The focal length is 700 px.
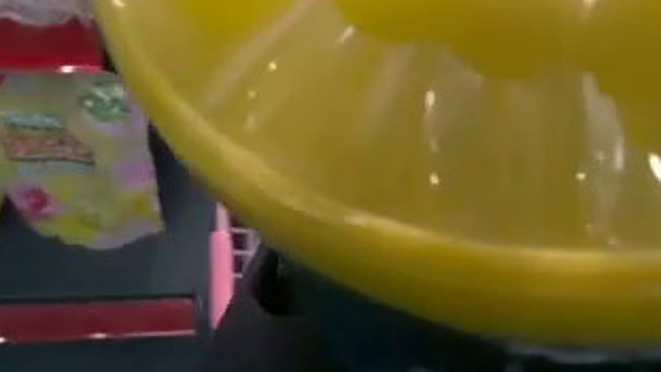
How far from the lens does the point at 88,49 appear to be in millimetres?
359

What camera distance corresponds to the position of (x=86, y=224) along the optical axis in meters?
0.686

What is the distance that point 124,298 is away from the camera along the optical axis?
699 mm

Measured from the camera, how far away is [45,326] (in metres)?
0.710

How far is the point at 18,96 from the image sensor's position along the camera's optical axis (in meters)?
0.594

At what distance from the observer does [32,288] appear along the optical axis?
69.8 centimetres

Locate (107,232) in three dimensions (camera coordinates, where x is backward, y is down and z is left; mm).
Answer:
(-698, 43, 207)

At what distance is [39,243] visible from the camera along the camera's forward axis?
2.349 ft

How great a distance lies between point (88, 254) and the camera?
0.714 meters

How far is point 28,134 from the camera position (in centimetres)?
61.1
